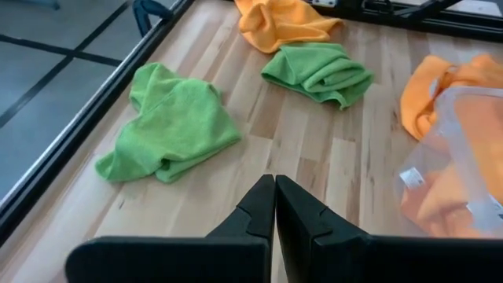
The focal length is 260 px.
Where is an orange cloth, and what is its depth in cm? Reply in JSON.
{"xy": [278, 22], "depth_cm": 50.3}
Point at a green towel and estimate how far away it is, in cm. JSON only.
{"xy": [182, 129], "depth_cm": 36.8}
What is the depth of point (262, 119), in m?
0.413
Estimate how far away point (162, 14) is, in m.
0.536
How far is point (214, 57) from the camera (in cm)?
49.9
